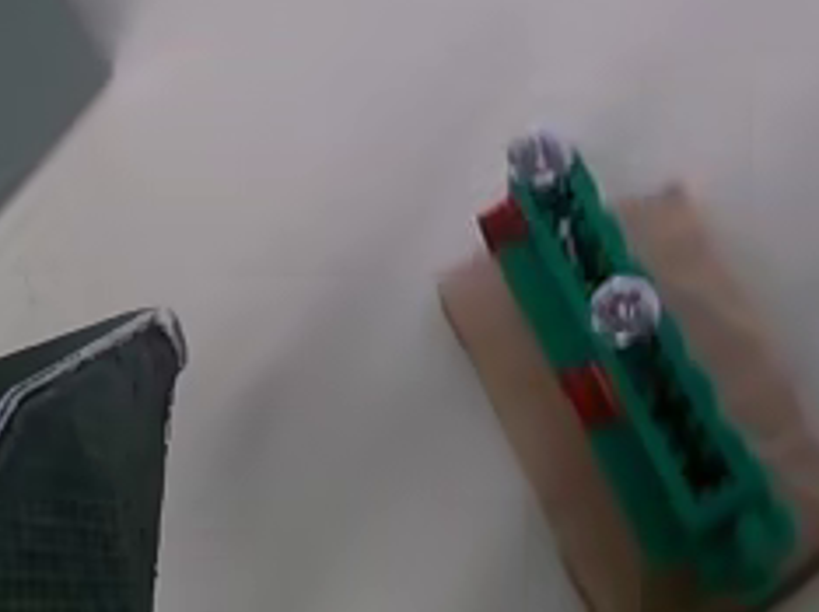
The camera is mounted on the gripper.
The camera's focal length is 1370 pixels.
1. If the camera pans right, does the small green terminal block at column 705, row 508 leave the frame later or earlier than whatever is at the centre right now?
later
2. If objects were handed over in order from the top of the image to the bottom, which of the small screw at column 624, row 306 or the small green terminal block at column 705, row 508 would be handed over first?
the small screw
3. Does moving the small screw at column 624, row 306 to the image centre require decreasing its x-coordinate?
yes
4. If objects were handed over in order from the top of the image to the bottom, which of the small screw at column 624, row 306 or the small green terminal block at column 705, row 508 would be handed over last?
the small green terminal block
